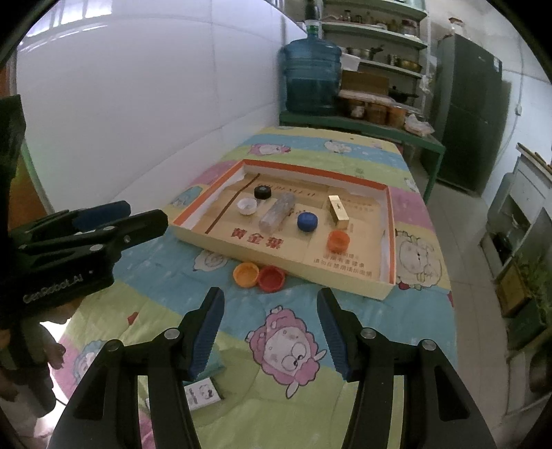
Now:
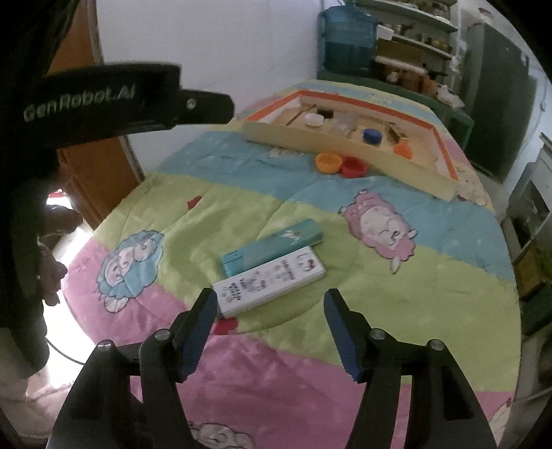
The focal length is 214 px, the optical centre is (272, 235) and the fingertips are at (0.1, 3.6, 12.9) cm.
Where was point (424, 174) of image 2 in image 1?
[348, 282]
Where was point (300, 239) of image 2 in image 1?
[205, 368]
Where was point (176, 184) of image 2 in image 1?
[119, 294]
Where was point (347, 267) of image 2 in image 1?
[244, 393]
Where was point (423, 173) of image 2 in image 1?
[347, 281]
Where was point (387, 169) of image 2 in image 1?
[308, 277]
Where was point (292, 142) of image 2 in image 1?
[216, 248]
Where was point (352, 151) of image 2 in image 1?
[271, 261]
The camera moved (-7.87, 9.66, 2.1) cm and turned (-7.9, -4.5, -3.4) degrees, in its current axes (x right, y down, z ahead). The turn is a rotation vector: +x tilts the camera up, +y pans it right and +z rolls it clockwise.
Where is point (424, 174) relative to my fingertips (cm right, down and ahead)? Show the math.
Match in image 1: (348, 282)
Lens distortion: too large to triangulate
Depth by eye ≈ 19.5 cm
Right of the camera ≈ 17.7 cm
Down from the camera ≈ -7.2 cm
From the fingertips = (right, down, depth) − fingertips = (17.7, -7.2, 19.5) − (0.1, 3.6, 12.9) = (17.6, -10.8, 6.6) cm
Would the fingertips close on that exact spot? no
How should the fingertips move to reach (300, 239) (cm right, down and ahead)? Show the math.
Match in image 1: (205, 368)
Lens distortion: too large to triangulate
Depth by eye ≈ 16.2 cm
Right of the camera = (x − centre x) × depth / focal length = (300 − 272) × 16.2 / 214 = 2.1 cm
Down from the camera = (y − centre y) × depth / focal length = (239 − 235) × 16.2 / 214 = 0.3 cm
From the fingertips = (right, down, depth) − fingertips = (2.1, 0.3, 16.2) − (0.1, 3.6, 12.9) = (2.0, -3.3, 3.3) cm
Would the fingertips close on that exact spot? no
